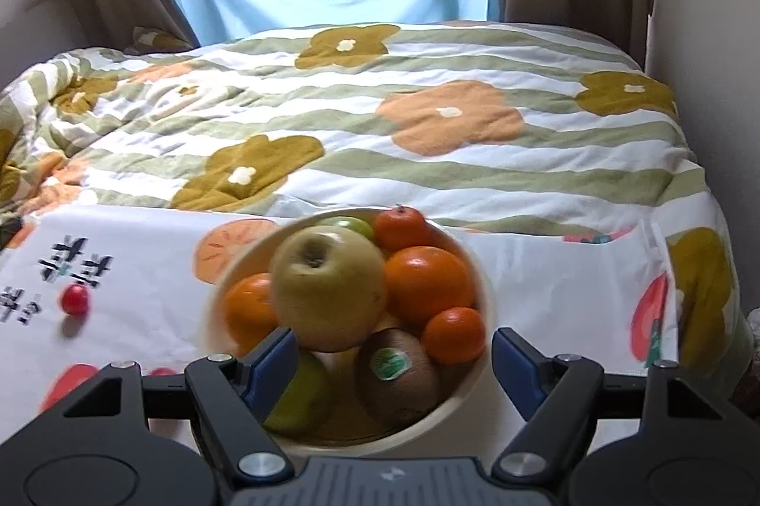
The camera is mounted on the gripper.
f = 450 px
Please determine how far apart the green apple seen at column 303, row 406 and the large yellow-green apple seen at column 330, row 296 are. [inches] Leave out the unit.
2.6
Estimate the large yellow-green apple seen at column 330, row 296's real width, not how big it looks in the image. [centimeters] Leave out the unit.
6.4
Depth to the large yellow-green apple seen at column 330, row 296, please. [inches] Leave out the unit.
9.1
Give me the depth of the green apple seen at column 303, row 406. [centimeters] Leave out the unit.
22.9
